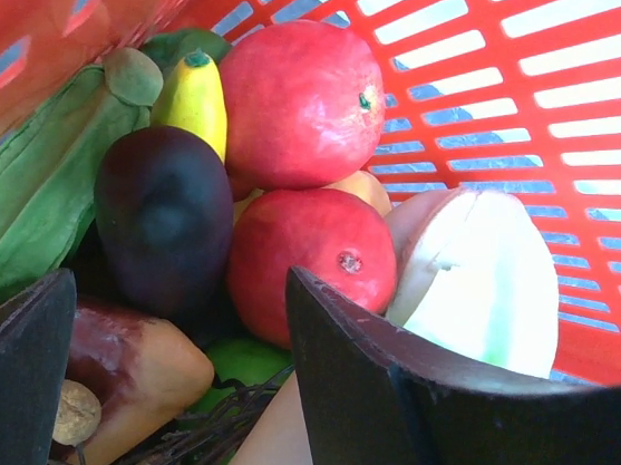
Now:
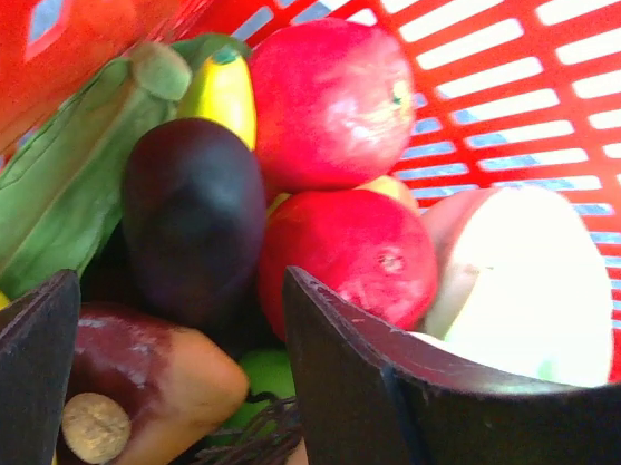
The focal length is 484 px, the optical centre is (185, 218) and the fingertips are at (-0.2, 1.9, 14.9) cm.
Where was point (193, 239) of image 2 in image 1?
[164, 239]
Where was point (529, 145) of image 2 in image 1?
[490, 150]
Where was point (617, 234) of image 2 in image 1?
[570, 236]
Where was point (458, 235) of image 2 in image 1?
[420, 236]
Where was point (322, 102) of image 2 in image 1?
[293, 105]
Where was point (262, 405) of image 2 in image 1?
[227, 391]
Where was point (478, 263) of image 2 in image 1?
[438, 262]
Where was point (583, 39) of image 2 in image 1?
[542, 54]
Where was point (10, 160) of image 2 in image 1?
out of view
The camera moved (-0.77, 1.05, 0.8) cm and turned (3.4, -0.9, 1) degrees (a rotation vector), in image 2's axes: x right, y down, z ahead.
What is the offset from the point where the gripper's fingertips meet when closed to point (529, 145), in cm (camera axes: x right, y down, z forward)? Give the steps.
In image 1: (490, 150)
Lens distortion: small
Corrected for the turn = (490, 150) rotated by (-3.4, 0.9, -1) degrees = (498, 173)
Shift in x = 498 - 529 = -31 px
Pixels from centre = 498 - 185 = 313 px
Depth = (focal length * move right - pixels from centre * move ahead) / shift = (484 * (-0.77) - 313 * 0.8) / (-31) = (-372.68 - 250.4) / (-31) = -623.08 / (-31) = 20.1 cm
Right of the camera ~ 14.5 cm
Down from the camera ~ -3.1 cm
From the fingertips = (right, down, depth) - fingertips = (14.5, -3.1, 20.1) - (-0.2, 1.9, 14.9) = (14.7, -5.0, 5.2) cm
Would closing now pinch that exact spot? no
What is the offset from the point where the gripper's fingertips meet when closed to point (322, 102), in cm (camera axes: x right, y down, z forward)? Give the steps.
In image 1: (293, 105)
Lens distortion: small
Corrected for the turn = (293, 105) rotated by (-3.4, 0.9, -1) degrees = (298, 133)
Shift in y = 133 - 102 = 31 px
Pixels from centre = 133 - 218 = -85 px
Depth = (focal length * move down - pixels from centre * move ahead) / shift = (484 * 1.05 - (-85) * 0.8) / 31 = (508.2 - (-68)) / 31 = 576.2 / 31 = 18.6 cm
Right of the camera = (x - centre x) * depth / focal length = (322 - 185) * 18.6 / 484 = 5.3 cm
Down from the camera = (y - centre y) * depth / focal length = (102 - 218) * 18.6 / 484 = -4.5 cm
From the fingertips = (right, down, depth) - fingertips = (5.3, -4.5, 18.6) - (-0.2, 1.9, 14.9) = (5.5, -6.4, 3.7) cm
Would closing now pinch that exact spot? no
